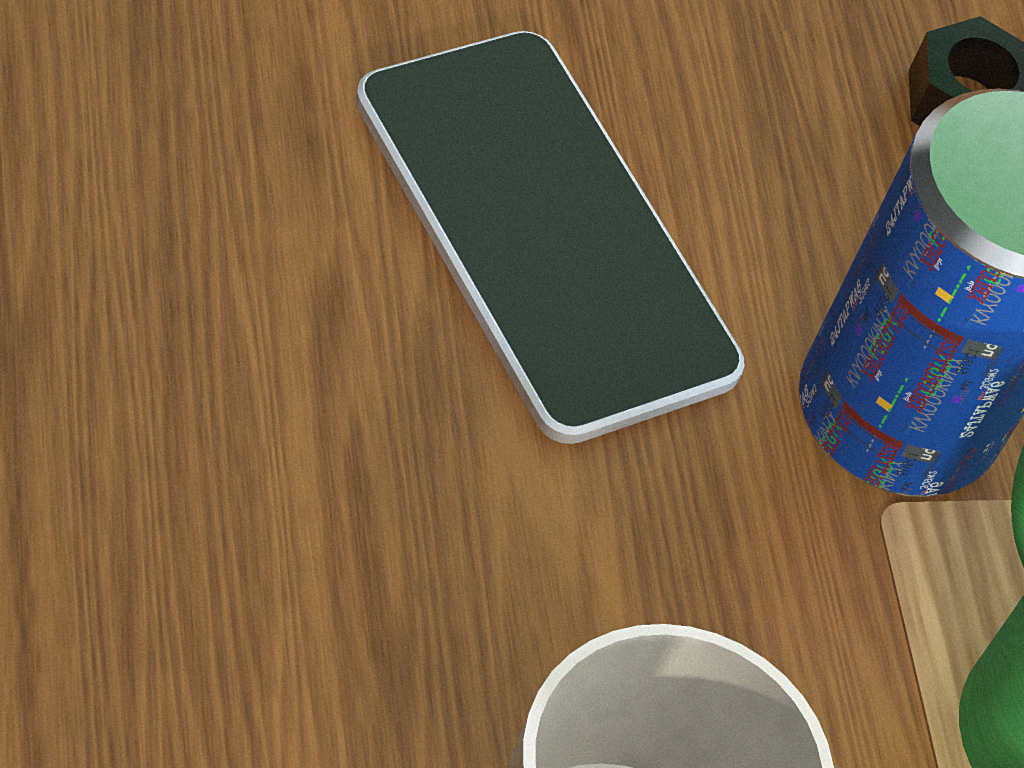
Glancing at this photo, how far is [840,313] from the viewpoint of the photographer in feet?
2.63

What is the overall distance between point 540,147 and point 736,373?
0.10m

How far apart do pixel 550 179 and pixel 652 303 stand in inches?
2.13

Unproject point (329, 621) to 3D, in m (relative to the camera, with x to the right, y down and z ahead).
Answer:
(-0.052, 0.067, 0.770)

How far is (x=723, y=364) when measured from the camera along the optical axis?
0.83 m

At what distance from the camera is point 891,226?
2.494 feet

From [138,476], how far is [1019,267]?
0.839 feet

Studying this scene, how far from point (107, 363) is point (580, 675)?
19.1 centimetres

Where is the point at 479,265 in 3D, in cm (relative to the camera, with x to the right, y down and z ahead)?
(-1.0, -3.6, 83.9)

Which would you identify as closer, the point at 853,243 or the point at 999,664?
the point at 999,664

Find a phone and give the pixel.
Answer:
(548, 236)

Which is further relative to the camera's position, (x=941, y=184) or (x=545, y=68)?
(x=545, y=68)

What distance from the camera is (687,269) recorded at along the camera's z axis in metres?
0.85

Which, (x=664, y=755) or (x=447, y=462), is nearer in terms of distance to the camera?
(x=664, y=755)

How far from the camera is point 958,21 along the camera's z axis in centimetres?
94.5

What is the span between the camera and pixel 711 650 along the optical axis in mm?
699

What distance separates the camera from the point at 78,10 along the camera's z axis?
34.45 inches

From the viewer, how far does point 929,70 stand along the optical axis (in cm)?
90.2
